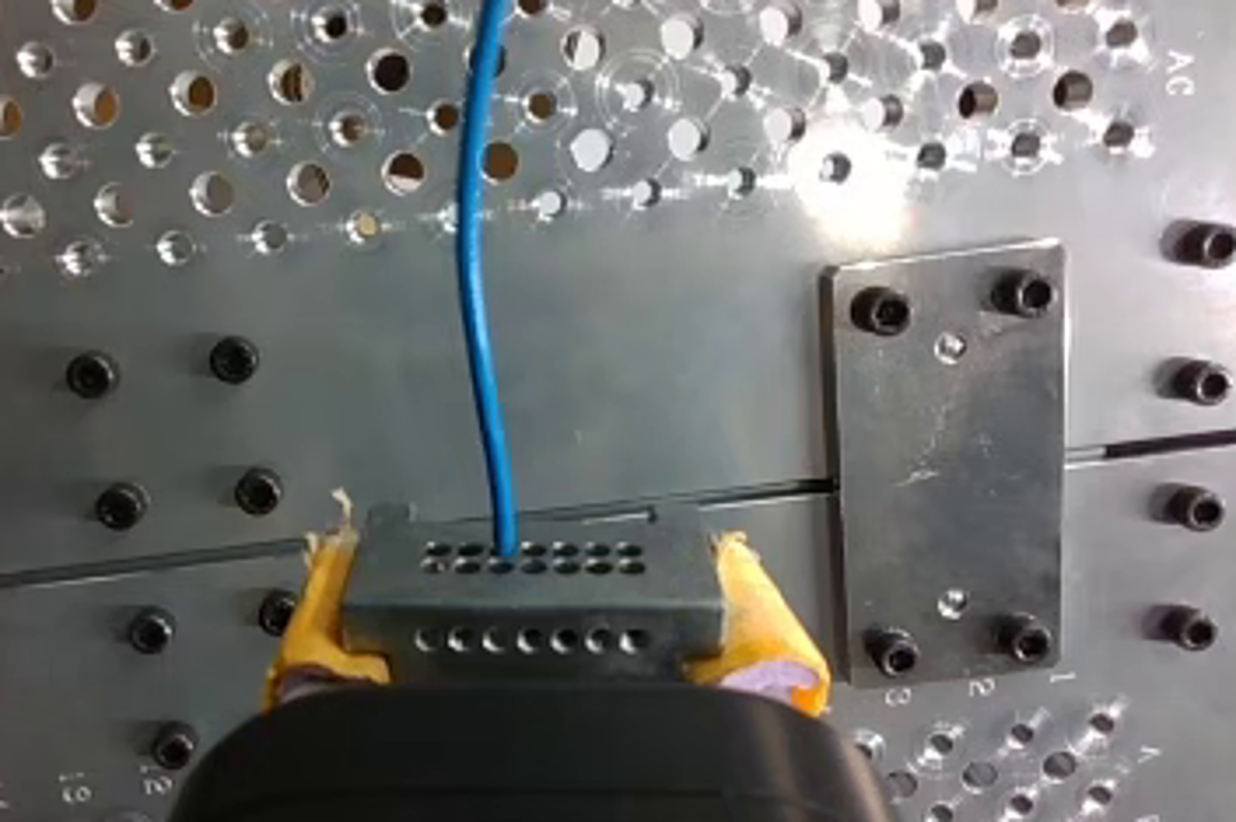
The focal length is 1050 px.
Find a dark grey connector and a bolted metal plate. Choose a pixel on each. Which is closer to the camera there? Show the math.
Dark grey connector: at (530, 596), depth ≈ 10.9 cm
Bolted metal plate: at (947, 456), depth ≈ 23.6 cm
Compare the depths: 10.9 < 23.6
Closer to the camera: dark grey connector
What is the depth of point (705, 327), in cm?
23.1
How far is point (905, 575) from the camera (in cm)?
24.3
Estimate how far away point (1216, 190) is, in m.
0.226
